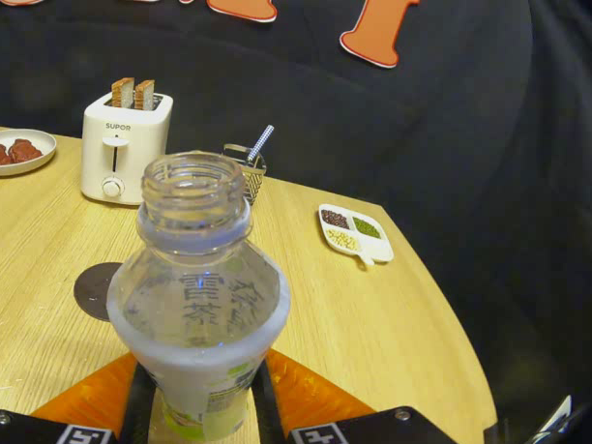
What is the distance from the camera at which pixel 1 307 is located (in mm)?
200

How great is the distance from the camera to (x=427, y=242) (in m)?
0.90

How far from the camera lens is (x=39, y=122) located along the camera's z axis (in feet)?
1.83

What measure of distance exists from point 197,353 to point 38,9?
0.88 meters

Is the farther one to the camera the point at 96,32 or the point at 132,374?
the point at 96,32

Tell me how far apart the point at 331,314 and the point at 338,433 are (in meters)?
0.34

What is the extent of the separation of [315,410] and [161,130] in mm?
423

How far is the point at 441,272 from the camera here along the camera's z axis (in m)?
0.94

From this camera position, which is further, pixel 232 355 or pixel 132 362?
pixel 132 362

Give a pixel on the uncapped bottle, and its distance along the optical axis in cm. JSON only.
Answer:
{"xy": [197, 286], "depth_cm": 8.1}

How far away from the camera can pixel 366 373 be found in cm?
32.3

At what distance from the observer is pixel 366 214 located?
74.7cm

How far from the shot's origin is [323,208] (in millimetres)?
639

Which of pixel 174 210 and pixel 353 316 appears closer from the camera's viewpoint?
pixel 174 210

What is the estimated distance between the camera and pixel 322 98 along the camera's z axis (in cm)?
64.5

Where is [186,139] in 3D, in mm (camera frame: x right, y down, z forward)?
(-234, -211, 648)

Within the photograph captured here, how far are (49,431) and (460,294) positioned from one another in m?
1.02

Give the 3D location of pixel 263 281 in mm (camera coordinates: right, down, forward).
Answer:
(-9, 21, 95)
